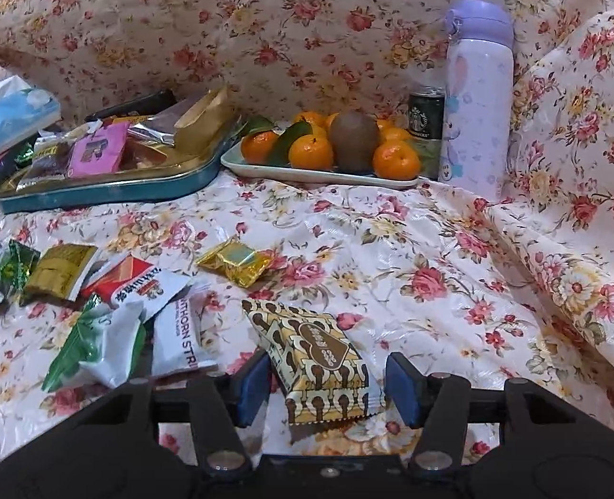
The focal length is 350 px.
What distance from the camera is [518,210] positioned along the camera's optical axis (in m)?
0.272

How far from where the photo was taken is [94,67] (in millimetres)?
386

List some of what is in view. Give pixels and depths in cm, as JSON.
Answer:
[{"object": "lilac bottle", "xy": [478, 104], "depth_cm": 26.2}, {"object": "brown-and-gold patterned packet", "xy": [319, 355], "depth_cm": 13.3}, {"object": "fruit plate", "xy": [324, 175], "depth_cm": 30.6}, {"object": "dark can", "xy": [426, 116], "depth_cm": 32.6}, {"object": "gold candy", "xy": [236, 263], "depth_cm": 21.1}]

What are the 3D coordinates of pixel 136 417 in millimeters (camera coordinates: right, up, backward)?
(-39, -36, -66)

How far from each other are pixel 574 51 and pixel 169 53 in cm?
44.1

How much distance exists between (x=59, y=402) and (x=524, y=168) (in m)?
0.392

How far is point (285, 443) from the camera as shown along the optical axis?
5.26 inches

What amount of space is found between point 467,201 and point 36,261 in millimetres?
368

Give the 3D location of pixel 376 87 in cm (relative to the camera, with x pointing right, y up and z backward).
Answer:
(7.6, 18.8, -37.2)

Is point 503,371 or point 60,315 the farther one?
point 60,315

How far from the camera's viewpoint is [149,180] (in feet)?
0.965

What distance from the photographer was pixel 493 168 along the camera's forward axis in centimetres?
28.1

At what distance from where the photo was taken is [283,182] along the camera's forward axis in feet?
1.045

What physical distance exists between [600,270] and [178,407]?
20.1 cm

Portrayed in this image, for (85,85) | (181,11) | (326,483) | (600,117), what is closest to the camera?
(326,483)

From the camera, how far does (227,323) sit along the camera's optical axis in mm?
191

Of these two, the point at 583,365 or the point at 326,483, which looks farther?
the point at 583,365

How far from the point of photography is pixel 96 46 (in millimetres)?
349
